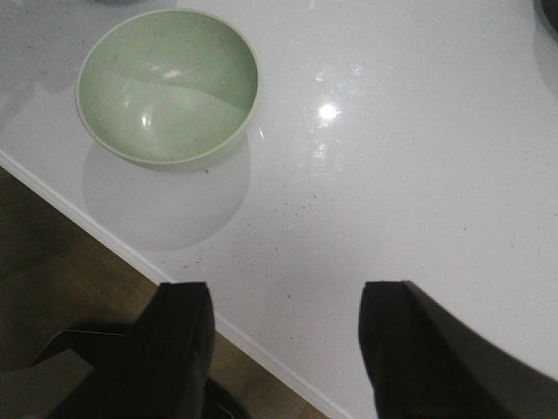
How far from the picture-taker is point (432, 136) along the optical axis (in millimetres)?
366

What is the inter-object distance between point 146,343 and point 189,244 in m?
0.247

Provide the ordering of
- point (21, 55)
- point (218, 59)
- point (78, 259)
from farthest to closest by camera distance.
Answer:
point (78, 259) → point (21, 55) → point (218, 59)

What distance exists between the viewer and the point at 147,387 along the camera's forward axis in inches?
3.02

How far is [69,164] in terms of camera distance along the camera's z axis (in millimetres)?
353

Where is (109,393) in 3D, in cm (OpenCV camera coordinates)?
(-2.9, 3.4, 7.6)

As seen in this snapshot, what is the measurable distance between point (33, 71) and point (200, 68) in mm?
153

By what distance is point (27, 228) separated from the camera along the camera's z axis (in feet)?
3.424

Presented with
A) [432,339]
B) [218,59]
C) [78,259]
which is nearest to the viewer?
[432,339]

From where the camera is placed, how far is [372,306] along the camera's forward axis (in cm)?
10.2

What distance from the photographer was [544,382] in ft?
0.235

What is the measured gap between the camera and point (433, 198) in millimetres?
346

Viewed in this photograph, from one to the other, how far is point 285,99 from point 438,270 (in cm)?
18.8

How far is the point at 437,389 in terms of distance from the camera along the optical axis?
79mm

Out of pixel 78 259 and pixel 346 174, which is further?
pixel 78 259

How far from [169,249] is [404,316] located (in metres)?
0.258

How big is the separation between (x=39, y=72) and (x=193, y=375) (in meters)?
0.382

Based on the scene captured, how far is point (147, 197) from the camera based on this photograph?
1.126ft

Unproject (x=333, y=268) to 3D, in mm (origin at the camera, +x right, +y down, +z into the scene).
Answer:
(43, 52, 325)

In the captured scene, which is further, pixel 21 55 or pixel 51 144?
pixel 21 55

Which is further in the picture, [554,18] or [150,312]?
[554,18]

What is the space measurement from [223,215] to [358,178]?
11.4cm

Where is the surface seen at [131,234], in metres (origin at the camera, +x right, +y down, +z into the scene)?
(-0.112, 0.027, 0.333)
